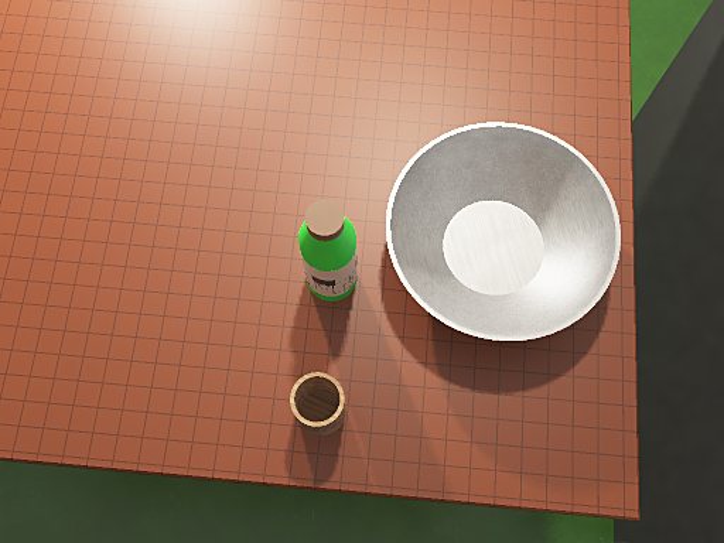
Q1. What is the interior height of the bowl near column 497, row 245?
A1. 5.2 centimetres

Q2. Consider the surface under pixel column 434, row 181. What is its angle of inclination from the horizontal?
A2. 43°

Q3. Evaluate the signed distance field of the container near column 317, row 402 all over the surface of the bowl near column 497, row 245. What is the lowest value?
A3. 9.7 centimetres

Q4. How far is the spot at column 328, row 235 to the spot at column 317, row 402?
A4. 17.9 centimetres

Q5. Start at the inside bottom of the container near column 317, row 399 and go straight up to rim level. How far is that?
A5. 6.3 centimetres

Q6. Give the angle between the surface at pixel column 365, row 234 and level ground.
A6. 0°

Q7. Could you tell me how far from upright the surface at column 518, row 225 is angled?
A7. 90°

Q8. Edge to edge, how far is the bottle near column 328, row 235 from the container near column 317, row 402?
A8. 8.0 centimetres

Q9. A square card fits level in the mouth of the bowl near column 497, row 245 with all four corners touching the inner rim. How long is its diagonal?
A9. 20.0 centimetres

